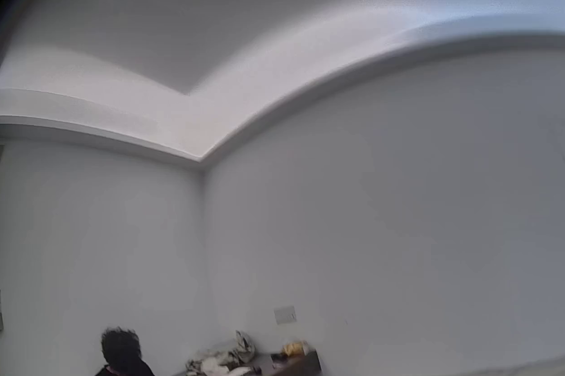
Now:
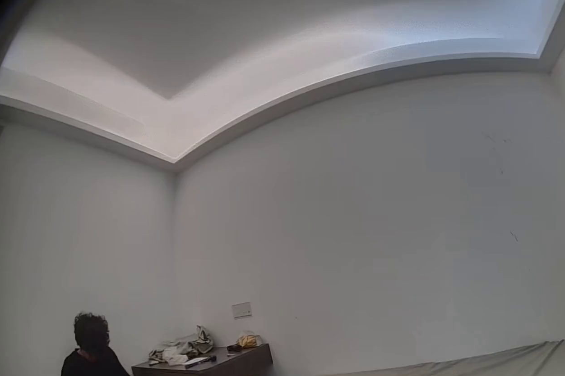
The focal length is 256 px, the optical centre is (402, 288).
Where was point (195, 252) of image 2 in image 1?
[229, 255]
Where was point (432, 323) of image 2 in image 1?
[495, 327]
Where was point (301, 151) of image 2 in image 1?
[341, 141]
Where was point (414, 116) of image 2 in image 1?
[465, 99]
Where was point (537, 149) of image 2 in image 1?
out of view
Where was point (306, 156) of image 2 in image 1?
[347, 147]
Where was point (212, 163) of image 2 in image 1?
[241, 160]
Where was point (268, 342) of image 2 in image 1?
[315, 348]
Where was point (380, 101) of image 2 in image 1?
[424, 84]
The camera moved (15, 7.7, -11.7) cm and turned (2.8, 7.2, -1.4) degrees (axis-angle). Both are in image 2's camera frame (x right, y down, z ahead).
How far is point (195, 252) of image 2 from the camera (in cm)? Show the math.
Match in image 1: (229, 255)
Lens distortion: too large to triangulate
Depth ≈ 159.5 cm
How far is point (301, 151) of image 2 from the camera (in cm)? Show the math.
Match in image 1: (341, 141)
Lens distortion: too large to triangulate
Depth ≈ 146.7 cm
